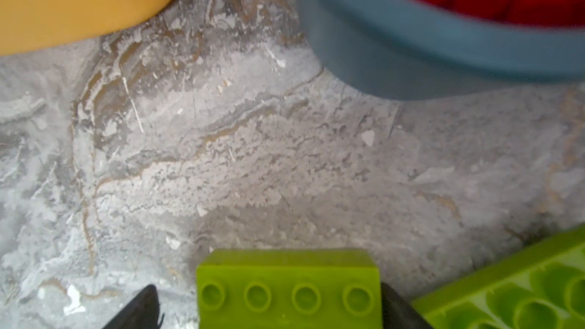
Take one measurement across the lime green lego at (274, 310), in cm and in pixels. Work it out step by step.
True size: about 6.1 cm
Edge pixels: (198, 310), (381, 310)
Size in the image = 381 - 198 = 183 px
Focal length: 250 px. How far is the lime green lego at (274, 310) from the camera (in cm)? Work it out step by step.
Distance = focal length * true size / size in the image = 250 * 6.1 / 183 = 8.3 cm
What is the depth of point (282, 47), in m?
0.106
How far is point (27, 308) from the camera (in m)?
0.125
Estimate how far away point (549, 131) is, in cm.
8.8
